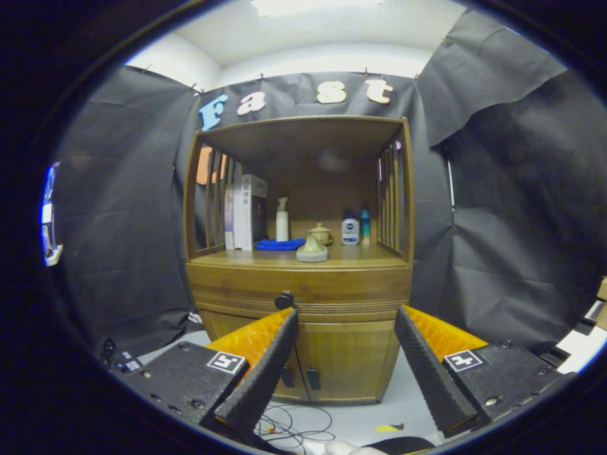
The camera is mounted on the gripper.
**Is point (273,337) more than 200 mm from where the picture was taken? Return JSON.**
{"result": false}

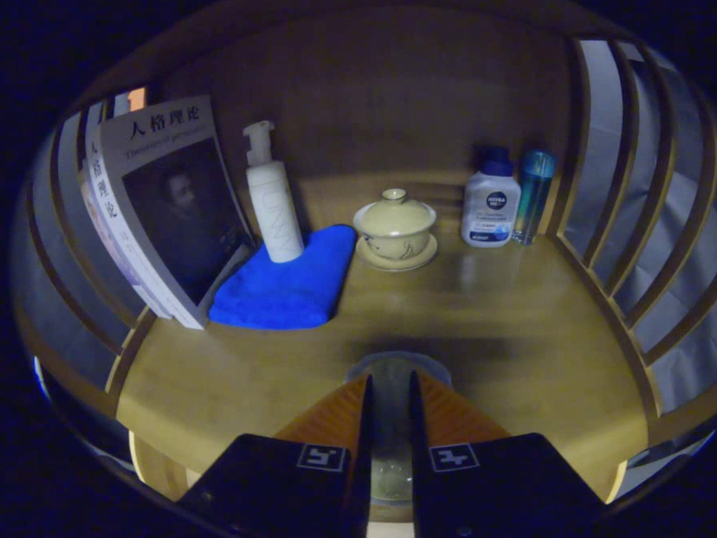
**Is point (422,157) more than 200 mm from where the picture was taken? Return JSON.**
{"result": true}

